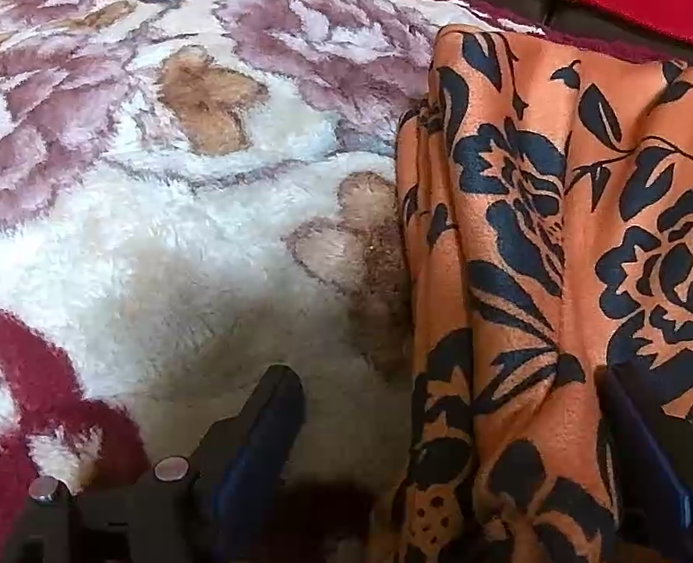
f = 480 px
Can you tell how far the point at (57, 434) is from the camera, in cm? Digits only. 9.3
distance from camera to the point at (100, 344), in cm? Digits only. 10.4
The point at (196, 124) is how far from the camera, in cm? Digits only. 15.2
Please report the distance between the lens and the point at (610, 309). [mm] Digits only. 104
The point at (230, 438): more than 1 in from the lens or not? yes
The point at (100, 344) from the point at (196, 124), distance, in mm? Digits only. 83
